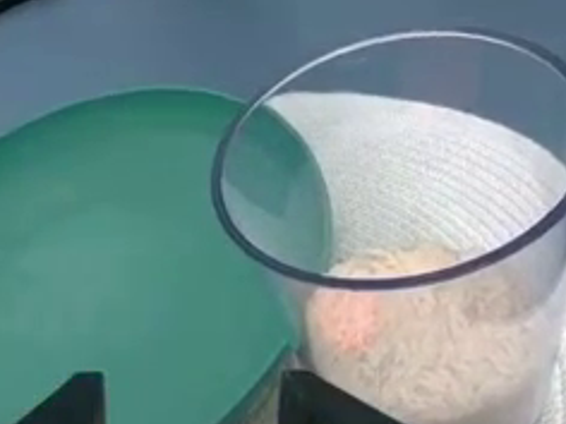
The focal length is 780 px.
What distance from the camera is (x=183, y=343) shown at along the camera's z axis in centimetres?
33.0

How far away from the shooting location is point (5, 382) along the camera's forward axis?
0.337 metres

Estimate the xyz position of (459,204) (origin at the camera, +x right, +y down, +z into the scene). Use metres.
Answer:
(0.048, -0.002, 0.236)

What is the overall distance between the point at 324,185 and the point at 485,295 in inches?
2.68

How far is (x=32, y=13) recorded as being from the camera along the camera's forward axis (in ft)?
1.994

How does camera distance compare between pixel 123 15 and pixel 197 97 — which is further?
pixel 123 15

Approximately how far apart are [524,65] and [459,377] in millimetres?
76

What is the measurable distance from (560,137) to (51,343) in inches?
9.56

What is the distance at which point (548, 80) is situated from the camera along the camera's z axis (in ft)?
0.637

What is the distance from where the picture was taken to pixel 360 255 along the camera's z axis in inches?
9.91

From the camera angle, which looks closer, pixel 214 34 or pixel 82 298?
pixel 82 298

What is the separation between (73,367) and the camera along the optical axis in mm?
336

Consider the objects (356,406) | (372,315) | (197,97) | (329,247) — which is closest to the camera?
(356,406)

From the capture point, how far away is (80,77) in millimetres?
525

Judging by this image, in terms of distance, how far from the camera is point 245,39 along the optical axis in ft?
1.655

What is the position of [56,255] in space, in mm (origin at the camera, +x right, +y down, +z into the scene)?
(-118, 22, 389)

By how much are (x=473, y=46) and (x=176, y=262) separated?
0.196 m
